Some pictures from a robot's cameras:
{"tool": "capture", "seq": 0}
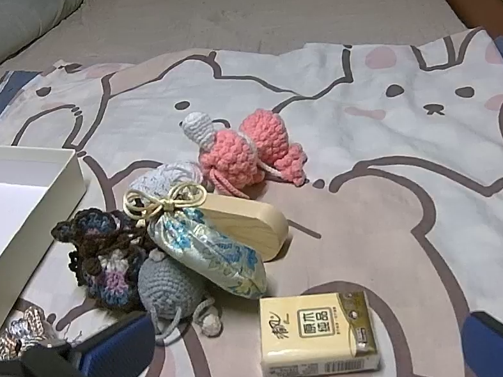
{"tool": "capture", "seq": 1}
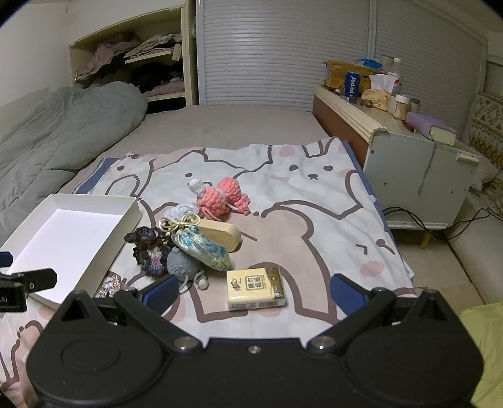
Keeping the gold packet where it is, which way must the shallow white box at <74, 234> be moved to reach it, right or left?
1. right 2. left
1

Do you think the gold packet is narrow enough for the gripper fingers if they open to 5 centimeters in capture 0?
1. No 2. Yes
1

